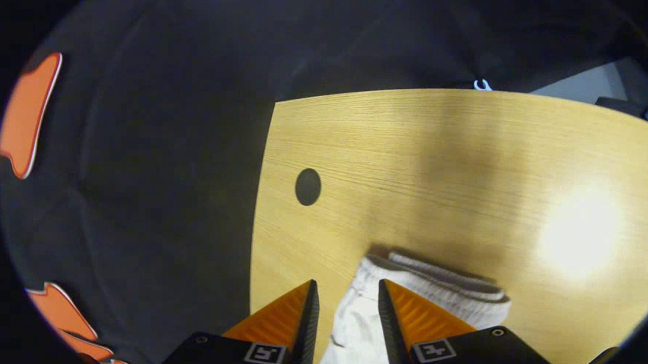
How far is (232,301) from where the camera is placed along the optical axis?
0.419 metres

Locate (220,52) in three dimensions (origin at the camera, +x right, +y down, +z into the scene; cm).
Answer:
(-17.4, -23.9, 30.2)

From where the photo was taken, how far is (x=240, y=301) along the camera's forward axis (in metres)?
0.435

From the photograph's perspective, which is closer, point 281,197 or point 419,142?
point 419,142

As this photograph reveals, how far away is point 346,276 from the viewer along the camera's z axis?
279 millimetres

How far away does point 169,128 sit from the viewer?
0.282m

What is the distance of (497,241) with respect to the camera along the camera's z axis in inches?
6.50

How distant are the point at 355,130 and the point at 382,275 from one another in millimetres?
199

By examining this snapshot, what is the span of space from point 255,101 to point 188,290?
1.347 ft

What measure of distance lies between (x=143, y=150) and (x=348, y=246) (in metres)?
0.318

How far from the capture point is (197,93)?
0.302 meters

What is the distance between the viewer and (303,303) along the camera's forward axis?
116 millimetres

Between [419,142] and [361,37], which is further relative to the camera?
[361,37]

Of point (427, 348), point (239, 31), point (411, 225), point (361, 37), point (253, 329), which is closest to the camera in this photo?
point (427, 348)

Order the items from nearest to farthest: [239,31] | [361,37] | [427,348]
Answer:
[427,348] < [239,31] < [361,37]

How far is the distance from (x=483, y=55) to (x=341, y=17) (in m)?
0.382

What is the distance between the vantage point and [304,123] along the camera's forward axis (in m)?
0.366

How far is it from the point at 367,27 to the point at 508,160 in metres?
0.381

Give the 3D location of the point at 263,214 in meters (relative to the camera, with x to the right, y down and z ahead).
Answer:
(-0.113, 0.068, 0.422)

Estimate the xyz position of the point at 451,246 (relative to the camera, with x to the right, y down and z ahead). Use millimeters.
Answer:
(123, 72, 196)

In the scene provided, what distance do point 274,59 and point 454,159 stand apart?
0.361 meters

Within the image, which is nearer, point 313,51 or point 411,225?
point 411,225

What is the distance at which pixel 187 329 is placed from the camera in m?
0.324
